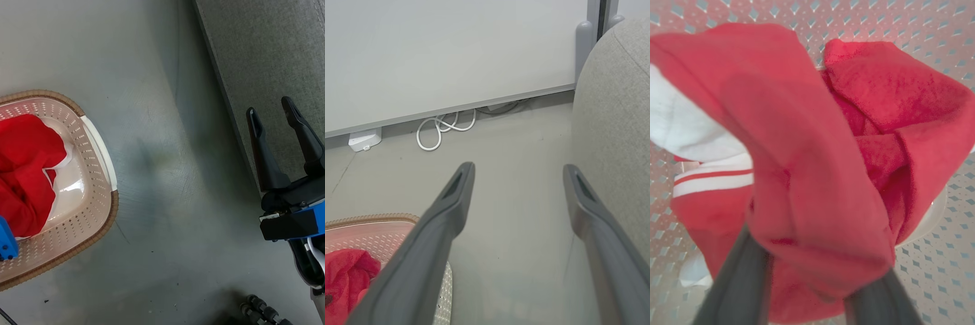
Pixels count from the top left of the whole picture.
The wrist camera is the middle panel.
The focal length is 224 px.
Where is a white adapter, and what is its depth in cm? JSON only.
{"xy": [365, 138], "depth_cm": 70.7}
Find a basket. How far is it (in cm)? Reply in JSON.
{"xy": [367, 224], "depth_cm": 35.5}
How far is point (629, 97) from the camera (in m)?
0.199
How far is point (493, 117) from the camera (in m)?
0.727
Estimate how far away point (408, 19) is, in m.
0.480
